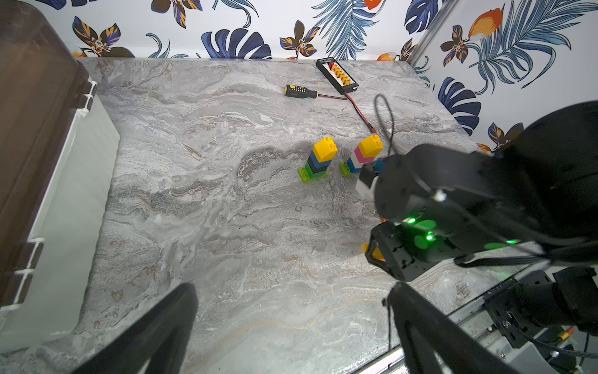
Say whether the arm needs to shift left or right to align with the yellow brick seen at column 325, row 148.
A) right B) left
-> A) right
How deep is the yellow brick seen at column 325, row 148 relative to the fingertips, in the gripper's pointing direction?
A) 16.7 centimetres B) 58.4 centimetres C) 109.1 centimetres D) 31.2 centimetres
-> D) 31.2 centimetres
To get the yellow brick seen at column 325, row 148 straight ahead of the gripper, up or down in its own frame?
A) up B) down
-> B) down
